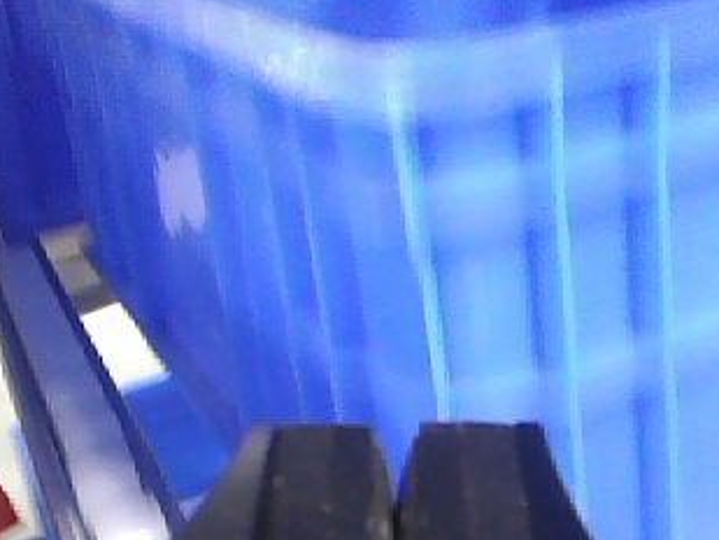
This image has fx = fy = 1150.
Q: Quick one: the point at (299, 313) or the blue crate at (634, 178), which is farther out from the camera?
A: point at (299, 313)
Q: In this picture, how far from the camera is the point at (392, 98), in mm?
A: 227
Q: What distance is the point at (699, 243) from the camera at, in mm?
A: 271
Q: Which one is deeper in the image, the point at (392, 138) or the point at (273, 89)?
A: point at (273, 89)
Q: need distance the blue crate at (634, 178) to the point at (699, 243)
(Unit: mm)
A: 28
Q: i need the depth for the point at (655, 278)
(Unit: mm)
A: 265
